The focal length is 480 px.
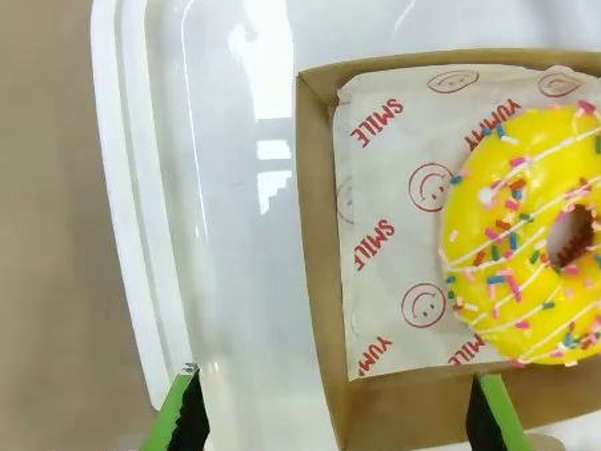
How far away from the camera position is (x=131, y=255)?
6.04 inches

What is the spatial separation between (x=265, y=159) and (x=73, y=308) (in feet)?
0.343

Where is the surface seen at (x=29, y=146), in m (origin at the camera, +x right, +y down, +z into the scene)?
(-0.111, -0.033, 0.175)

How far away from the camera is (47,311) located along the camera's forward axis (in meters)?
0.189

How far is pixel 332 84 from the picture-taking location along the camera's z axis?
5.81 inches

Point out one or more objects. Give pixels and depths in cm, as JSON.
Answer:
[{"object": "yellow donut", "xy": [509, 275], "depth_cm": 14.3}]

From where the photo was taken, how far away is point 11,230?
18.3 centimetres

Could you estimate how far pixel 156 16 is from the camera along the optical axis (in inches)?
5.79

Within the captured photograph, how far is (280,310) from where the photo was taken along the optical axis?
18.0cm

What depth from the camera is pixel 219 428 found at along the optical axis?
180mm

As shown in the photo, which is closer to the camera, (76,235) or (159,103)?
(159,103)

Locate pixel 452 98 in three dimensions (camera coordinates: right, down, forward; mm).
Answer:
(54, -45, 162)

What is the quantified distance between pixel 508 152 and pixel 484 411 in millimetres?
77

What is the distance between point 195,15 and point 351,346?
0.132m

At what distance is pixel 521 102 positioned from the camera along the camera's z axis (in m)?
0.156

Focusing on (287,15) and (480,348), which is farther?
(480,348)

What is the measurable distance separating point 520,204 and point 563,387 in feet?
0.287
